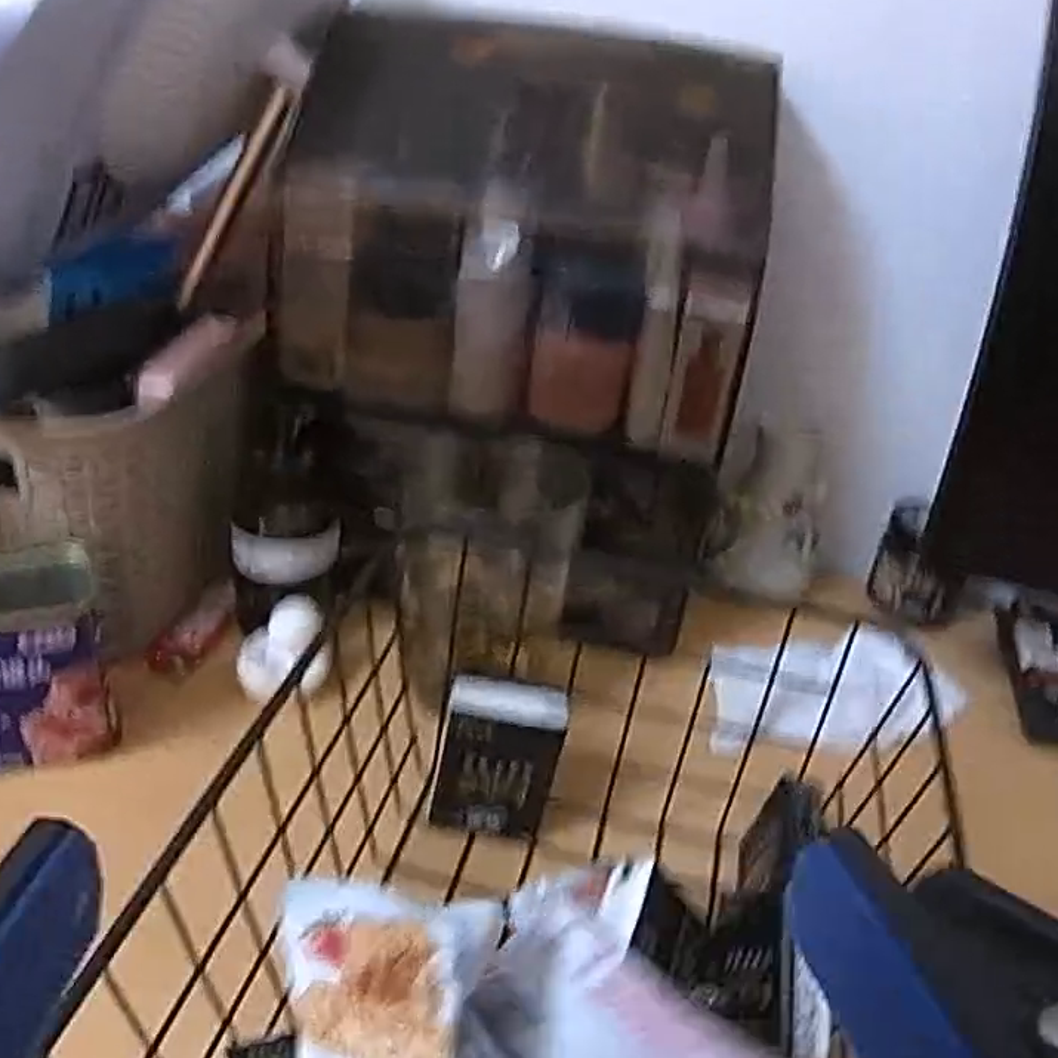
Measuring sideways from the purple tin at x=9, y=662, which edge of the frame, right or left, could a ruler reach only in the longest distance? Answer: right
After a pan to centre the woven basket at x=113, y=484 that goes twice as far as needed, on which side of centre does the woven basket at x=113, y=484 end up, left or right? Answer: right
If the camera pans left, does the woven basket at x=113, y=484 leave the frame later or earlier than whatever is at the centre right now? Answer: later
